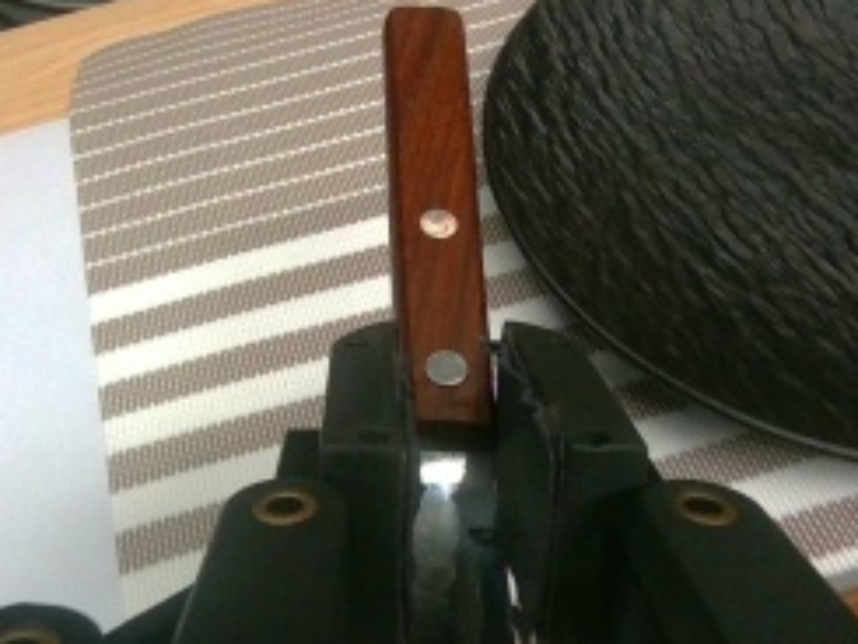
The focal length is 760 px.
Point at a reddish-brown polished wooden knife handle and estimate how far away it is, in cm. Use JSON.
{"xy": [432, 145], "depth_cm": 12.0}
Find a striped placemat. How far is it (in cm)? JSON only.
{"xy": [225, 124], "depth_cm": 26.9}
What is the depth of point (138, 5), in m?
0.344
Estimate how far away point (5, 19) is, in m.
1.401
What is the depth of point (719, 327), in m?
0.194
